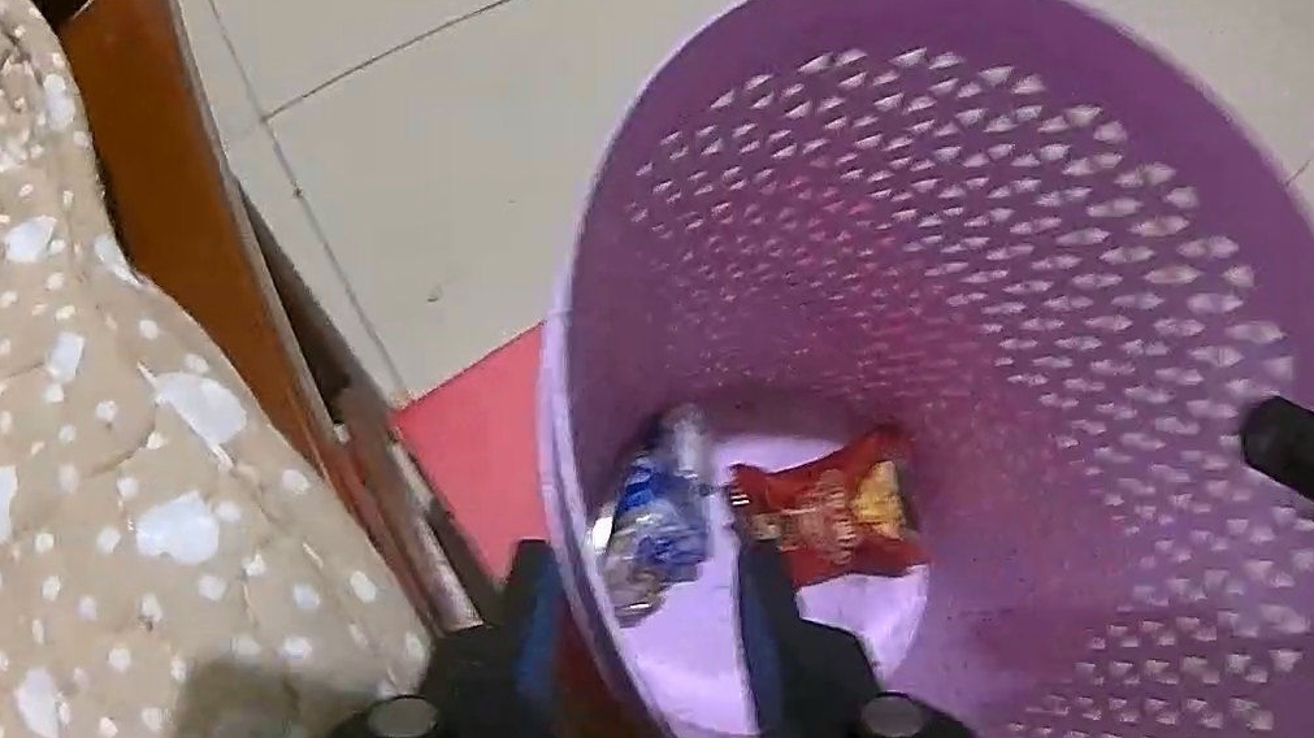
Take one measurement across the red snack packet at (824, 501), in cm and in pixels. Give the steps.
Real size ≈ 5.6 cm
Edges: (816, 458), (838, 578)
Apparent size = √((838 - 816)² + (578 - 458)²) = 122 px
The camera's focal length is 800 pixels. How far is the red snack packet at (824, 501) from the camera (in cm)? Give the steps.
Depth = focal length × real size / apparent size = 800 × 5.6 / 122 = 36.7 cm
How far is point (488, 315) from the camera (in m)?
0.583
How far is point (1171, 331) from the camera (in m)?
0.210
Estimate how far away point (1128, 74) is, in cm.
17.8
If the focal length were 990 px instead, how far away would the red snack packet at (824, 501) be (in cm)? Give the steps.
Depth = focal length × real size / apparent size = 990 × 5.6 / 122 = 45.4 cm
